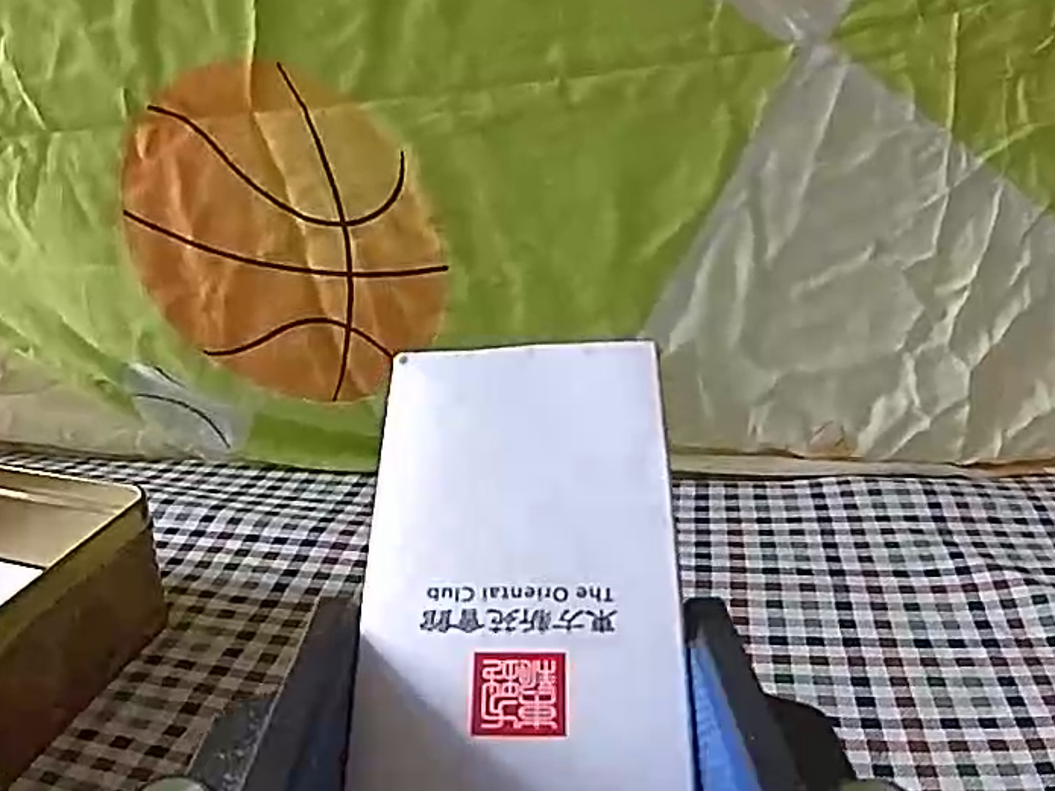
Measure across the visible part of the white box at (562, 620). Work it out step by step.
Real size ≈ 3.9 cm
Endpoints: (362, 622), (679, 619)
Size in pixels = √((679 - 362)² + (622 - 619)²) = 317 px
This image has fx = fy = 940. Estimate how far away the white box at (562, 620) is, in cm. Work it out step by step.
Depth = focal length × real size / size in pixels = 940 × 3.9 / 317 = 11.6 cm
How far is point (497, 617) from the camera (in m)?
0.11
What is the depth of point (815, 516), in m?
0.41
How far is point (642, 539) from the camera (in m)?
0.12
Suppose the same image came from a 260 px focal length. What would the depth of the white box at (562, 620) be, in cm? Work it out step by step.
Depth = focal length × real size / size in pixels = 260 × 3.9 / 317 = 3.2 cm
